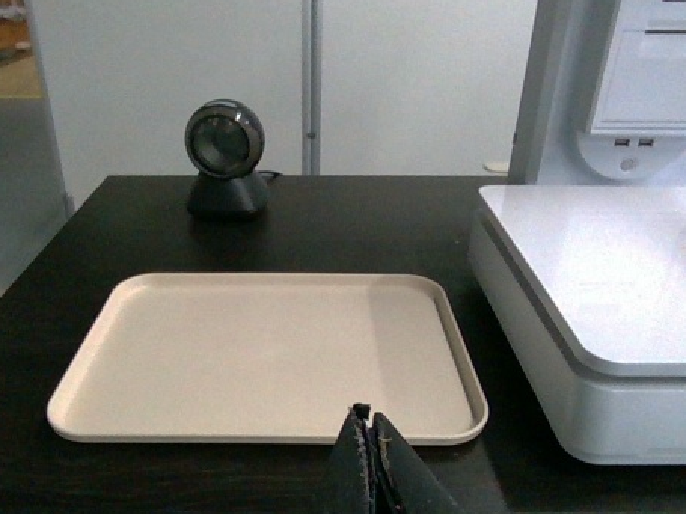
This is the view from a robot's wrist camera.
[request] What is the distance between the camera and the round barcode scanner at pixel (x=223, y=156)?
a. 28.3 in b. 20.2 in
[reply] a. 28.3 in
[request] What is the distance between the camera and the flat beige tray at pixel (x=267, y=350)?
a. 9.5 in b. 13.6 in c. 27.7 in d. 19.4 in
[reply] d. 19.4 in
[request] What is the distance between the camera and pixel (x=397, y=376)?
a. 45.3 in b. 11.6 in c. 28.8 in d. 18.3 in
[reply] d. 18.3 in
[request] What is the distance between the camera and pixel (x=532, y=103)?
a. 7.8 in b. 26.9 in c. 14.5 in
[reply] b. 26.9 in
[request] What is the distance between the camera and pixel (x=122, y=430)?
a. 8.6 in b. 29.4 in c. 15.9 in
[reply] c. 15.9 in
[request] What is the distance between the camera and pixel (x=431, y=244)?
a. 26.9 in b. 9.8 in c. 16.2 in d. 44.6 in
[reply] a. 26.9 in
